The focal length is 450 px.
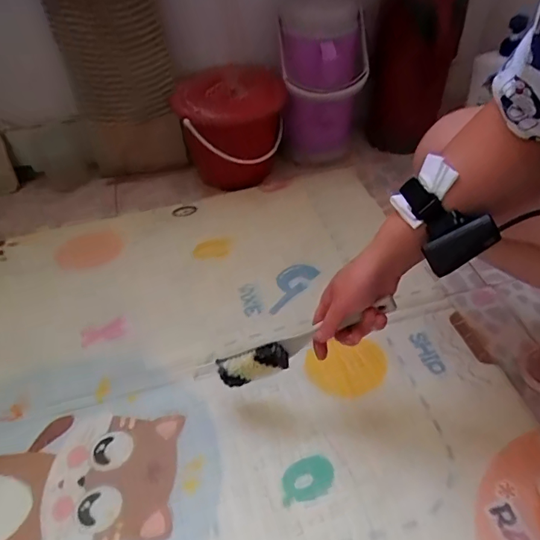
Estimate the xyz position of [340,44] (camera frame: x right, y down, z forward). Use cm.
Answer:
(12.8, -40.8, 82.2)

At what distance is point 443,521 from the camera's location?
51.1 centimetres

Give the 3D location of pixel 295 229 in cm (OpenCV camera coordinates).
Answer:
(5.0, -8.2, 91.3)

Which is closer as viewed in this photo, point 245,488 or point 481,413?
point 245,488

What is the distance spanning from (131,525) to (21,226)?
680 mm

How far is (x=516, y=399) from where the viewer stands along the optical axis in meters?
0.617

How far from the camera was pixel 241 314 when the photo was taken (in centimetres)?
74.1

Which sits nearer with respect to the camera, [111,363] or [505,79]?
[505,79]

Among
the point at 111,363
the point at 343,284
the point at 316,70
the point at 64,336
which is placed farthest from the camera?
the point at 316,70

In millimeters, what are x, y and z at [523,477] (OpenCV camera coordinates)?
(303, 248, 542)

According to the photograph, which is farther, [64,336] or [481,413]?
[64,336]

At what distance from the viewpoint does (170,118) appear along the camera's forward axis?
1054 millimetres

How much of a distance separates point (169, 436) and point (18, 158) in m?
0.852

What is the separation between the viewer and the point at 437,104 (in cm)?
97.5

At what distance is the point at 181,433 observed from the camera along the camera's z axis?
1.956 feet

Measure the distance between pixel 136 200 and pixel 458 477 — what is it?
2.868 ft

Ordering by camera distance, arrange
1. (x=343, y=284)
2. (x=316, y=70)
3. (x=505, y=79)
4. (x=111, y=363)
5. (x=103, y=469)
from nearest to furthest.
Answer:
(x=505, y=79) < (x=343, y=284) < (x=103, y=469) < (x=111, y=363) < (x=316, y=70)

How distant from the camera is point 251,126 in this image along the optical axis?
93.2cm

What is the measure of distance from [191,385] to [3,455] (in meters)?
0.256

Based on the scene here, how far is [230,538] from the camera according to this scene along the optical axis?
50.8 centimetres

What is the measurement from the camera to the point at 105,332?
0.737 m

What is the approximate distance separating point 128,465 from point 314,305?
1.170 feet

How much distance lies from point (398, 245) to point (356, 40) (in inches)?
20.61
